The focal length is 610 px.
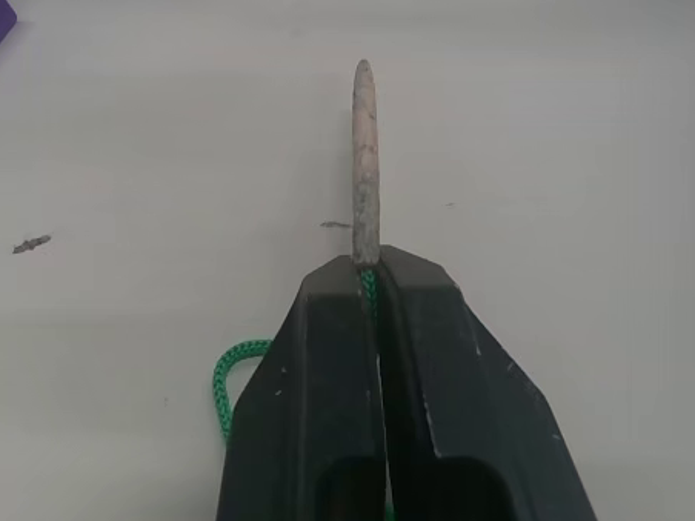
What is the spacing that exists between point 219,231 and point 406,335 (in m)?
0.059

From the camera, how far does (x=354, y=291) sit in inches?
3.08

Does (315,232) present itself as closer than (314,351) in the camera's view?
No

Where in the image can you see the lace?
(366, 165)

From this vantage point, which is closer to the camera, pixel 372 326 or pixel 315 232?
pixel 372 326

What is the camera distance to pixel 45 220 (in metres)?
0.122

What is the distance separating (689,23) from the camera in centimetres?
15.6

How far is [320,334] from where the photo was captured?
0.071 metres

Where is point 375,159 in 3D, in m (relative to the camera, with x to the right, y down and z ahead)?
(0.005, -0.019, 0.113)

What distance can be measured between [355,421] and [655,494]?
0.060 m

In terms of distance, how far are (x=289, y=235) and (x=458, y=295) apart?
0.047 metres

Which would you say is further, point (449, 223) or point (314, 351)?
point (449, 223)

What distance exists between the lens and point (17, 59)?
154mm

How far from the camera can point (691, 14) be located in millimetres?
158

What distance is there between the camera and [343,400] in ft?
0.208

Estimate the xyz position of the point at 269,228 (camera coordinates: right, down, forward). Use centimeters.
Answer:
(-1.5, -0.6, 11.7)

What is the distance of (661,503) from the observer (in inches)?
3.75

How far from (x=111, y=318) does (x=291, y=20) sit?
3.56 inches
